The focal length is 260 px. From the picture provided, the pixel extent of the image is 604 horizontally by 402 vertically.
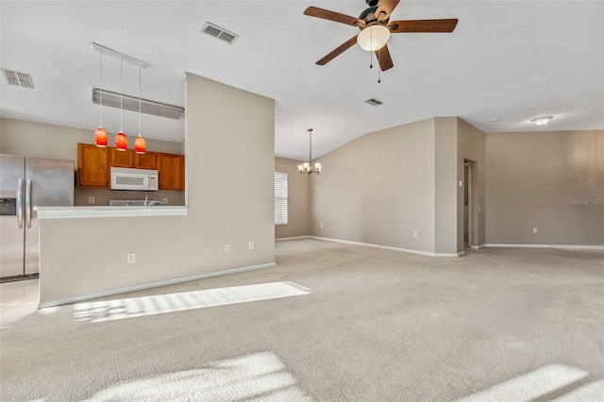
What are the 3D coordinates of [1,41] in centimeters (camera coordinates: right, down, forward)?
(-333, -176, 288)

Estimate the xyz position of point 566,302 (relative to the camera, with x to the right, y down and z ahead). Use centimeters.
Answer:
(301, 115, 295)

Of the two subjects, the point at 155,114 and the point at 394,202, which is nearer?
the point at 155,114

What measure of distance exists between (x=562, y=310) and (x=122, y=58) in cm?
585

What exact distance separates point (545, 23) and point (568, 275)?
3681 mm

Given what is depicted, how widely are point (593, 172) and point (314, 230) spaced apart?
24.6 ft

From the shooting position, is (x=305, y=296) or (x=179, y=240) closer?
(x=305, y=296)

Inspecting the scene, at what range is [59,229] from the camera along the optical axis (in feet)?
9.52

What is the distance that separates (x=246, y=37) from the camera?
3.06m

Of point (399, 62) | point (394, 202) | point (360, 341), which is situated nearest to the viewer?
point (360, 341)

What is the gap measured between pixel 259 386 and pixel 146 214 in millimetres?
2766

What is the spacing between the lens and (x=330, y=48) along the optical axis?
3.33 meters

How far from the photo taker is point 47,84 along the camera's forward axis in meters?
3.78

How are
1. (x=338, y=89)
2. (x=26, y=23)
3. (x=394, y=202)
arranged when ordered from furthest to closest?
(x=394, y=202)
(x=338, y=89)
(x=26, y=23)

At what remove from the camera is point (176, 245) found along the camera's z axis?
367 cm

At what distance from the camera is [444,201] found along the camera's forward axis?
18.4 feet

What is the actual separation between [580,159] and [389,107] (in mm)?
5578

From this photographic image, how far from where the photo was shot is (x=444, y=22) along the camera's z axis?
7.41 ft

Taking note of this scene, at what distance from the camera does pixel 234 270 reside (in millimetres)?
4180

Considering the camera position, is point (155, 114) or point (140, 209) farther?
point (155, 114)

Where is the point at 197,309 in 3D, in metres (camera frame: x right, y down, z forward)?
(-1.11, 1.15, 2.76)

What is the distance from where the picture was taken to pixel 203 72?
148 inches

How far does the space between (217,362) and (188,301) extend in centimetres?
135
